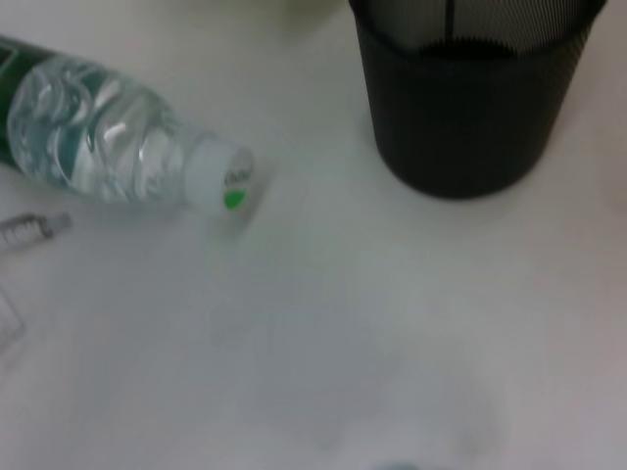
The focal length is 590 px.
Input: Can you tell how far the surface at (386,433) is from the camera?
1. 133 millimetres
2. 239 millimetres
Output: 2
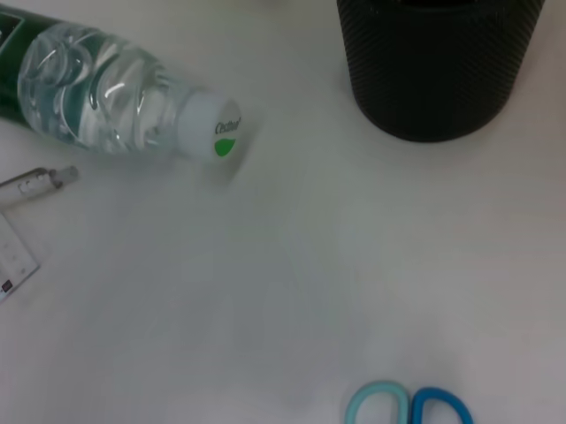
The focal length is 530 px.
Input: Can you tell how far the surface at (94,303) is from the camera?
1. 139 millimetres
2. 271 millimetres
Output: 2
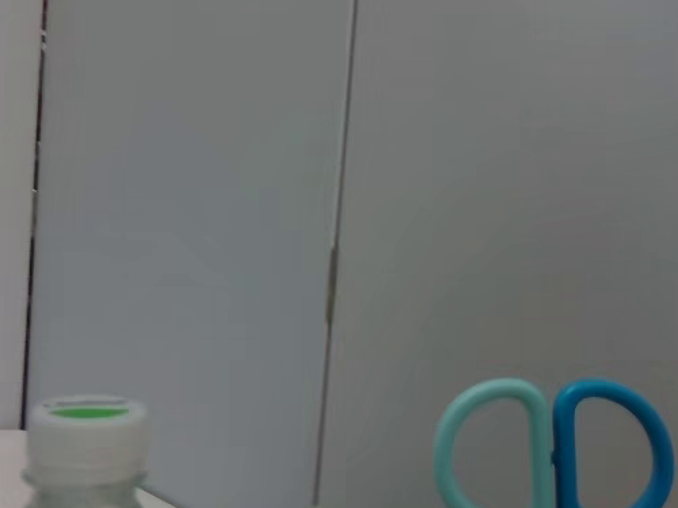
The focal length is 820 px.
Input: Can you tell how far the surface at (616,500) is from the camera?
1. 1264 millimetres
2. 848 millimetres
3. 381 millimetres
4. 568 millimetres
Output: 3
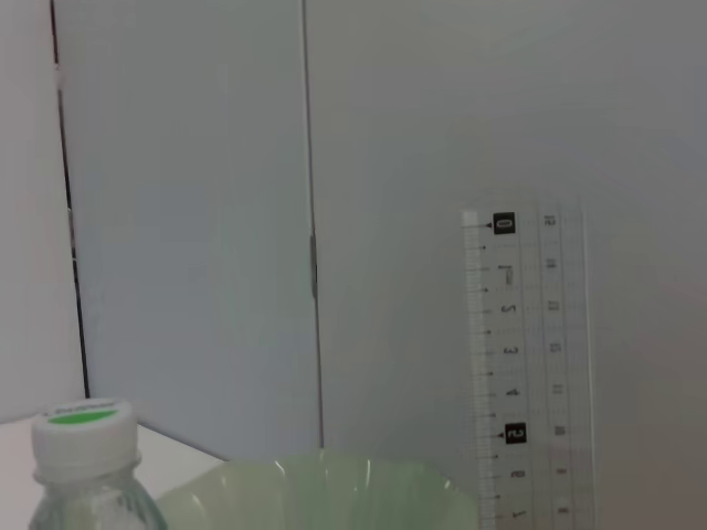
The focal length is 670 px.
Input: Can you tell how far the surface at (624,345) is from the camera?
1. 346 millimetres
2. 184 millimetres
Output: 1
